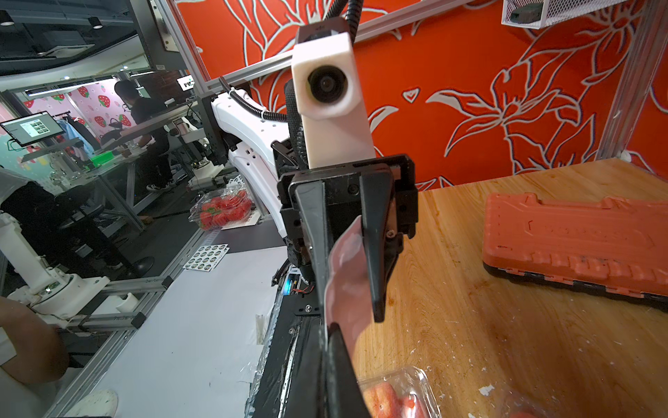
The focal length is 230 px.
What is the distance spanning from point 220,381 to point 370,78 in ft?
2.357

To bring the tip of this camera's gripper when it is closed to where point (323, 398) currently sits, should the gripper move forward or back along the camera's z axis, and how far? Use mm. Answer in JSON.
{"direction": "back", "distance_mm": 31}

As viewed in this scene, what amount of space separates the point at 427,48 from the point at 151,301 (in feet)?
3.175

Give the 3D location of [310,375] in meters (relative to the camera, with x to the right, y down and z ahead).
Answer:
(-0.005, 0.046, 0.068)

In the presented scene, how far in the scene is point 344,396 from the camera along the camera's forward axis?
0.061 metres

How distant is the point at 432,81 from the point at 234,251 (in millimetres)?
731

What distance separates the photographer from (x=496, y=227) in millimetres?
458

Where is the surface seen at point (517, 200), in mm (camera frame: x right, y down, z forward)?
(406, -8, 497)

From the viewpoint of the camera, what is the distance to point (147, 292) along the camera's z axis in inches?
27.51

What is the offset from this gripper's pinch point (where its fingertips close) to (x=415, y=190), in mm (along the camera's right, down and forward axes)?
(71, -61, 93)

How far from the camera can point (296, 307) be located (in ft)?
1.662

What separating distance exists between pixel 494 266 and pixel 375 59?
0.517 m

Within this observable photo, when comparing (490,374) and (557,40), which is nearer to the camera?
(490,374)

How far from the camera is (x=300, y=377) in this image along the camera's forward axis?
0.221 ft

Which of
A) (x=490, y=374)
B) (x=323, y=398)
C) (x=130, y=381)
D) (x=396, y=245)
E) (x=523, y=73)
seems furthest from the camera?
(x=523, y=73)

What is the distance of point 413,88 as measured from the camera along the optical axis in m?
0.626

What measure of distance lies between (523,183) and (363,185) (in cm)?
67.7

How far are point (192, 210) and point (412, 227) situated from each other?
0.877 m

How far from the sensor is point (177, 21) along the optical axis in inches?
23.33

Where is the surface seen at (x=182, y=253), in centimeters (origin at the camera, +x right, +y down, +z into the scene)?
(-50.4, 16.1, 81.6)

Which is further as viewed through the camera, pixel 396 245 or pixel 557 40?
pixel 557 40

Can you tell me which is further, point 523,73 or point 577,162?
point 577,162

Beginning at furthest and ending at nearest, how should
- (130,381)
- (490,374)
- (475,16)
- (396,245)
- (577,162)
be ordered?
1. (577,162)
2. (475,16)
3. (130,381)
4. (490,374)
5. (396,245)

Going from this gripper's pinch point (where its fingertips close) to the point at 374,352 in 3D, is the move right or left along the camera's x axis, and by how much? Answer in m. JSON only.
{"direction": "right", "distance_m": 0.079}

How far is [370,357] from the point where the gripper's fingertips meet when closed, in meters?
0.358

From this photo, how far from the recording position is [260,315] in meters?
0.519

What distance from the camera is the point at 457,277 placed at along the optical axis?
46.0 centimetres
